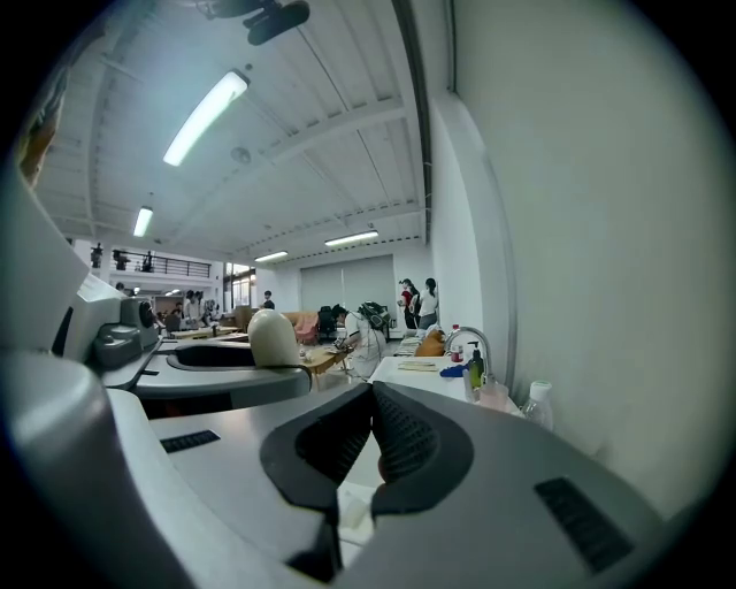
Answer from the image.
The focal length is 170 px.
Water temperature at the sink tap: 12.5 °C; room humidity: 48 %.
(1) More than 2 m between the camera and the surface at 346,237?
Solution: yep
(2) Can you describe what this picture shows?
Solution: A fisheye view over a grey and black gripper shows a large white room with ceiling lights, several people in the background, and a sink counter with bottles by the wall on the right.
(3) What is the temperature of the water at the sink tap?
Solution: The water at the sink tap is 12.5 °C.
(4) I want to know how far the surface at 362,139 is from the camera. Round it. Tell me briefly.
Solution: The surface at 362,139 sits about 1.7 m away.
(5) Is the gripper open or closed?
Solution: Partly open, with the tips together
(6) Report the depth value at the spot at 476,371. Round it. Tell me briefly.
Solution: Somewhere near 0.5 m.
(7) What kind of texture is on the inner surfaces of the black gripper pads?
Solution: A raised, bumpy grid-like texture
